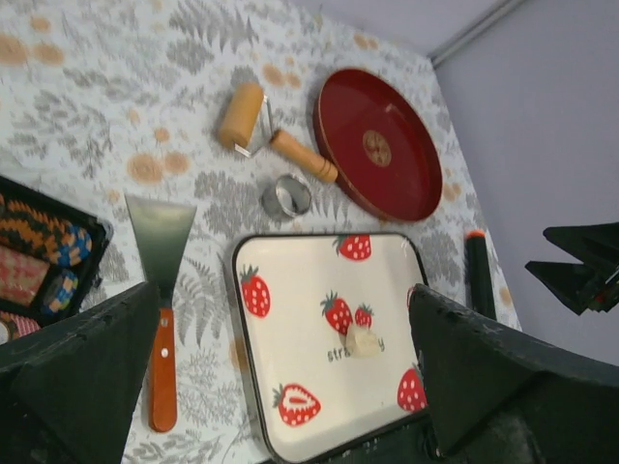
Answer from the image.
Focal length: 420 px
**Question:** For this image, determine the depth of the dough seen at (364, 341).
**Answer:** Roughly 54.3 cm.

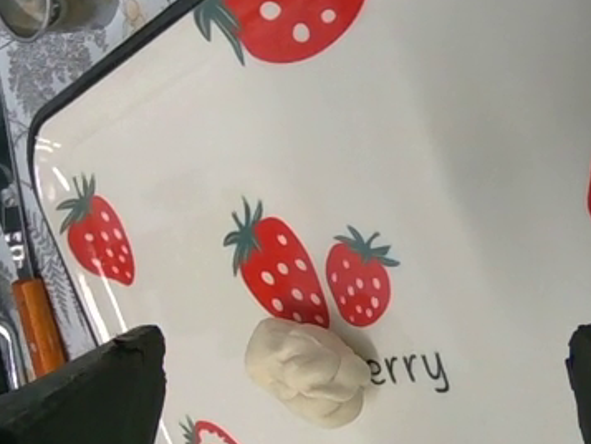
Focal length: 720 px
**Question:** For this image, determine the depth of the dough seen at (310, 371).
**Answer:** Roughly 27.4 cm.

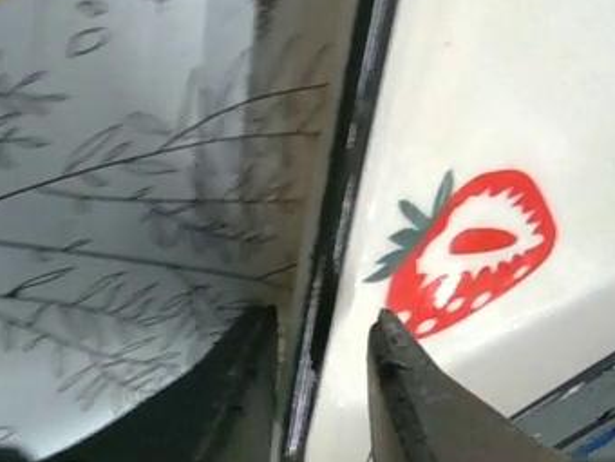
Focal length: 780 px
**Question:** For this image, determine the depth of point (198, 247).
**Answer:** Roughly 12.9 cm.

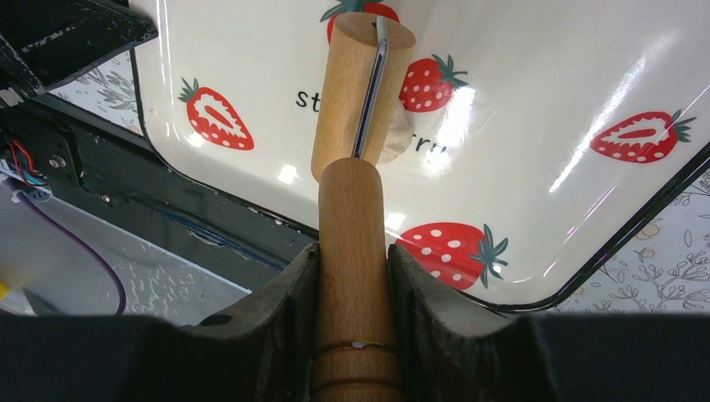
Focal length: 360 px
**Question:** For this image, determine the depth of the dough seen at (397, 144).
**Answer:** Roughly 23.9 cm.

